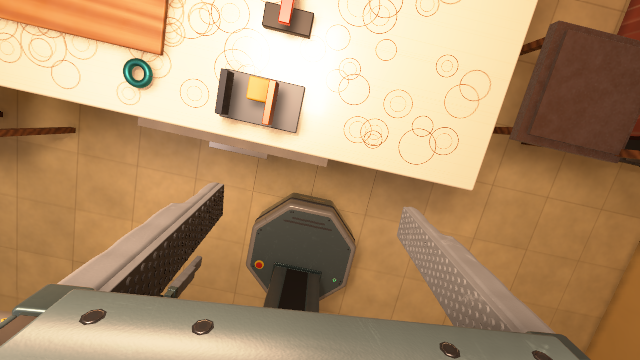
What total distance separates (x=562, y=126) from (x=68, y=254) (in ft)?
8.717

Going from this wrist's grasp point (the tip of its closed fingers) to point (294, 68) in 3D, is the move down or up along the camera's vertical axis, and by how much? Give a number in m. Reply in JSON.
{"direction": "up", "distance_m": 0.333}

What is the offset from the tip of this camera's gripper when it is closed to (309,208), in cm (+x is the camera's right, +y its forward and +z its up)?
(-4.8, 122.1, -12.1)

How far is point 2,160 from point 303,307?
6.327ft

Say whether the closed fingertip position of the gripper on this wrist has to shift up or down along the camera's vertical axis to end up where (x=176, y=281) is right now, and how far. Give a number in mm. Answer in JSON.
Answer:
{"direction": "down", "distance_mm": 160}

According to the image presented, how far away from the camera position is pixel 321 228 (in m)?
1.441

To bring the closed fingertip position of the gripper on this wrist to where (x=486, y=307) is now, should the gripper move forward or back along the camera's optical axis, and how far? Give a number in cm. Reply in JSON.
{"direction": "back", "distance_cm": 10.0}

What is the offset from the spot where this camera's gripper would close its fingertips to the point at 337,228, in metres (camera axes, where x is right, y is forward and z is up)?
(0.094, 1.236, -0.224)

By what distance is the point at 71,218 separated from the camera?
1.709 m

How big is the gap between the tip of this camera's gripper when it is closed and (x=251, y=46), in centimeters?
71.7

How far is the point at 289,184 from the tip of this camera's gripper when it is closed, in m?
1.465

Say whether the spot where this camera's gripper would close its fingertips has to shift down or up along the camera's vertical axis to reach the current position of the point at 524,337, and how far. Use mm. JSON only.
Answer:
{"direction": "down", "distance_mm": 20}

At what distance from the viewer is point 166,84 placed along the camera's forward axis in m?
0.802

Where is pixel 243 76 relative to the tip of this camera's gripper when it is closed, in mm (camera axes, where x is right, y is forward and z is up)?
(-203, 565, 303)

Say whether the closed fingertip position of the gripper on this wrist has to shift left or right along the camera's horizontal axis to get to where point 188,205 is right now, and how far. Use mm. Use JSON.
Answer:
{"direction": "left", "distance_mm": 66}

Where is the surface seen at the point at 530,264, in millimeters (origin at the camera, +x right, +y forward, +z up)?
(1306, 1763, -524)

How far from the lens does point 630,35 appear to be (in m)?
1.419

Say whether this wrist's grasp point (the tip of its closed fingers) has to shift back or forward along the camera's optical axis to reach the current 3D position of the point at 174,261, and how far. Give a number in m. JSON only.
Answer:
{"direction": "back", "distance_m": 0.077}

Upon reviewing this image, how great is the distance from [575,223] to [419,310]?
3.519ft

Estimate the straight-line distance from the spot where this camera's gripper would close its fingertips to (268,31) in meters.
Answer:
0.721
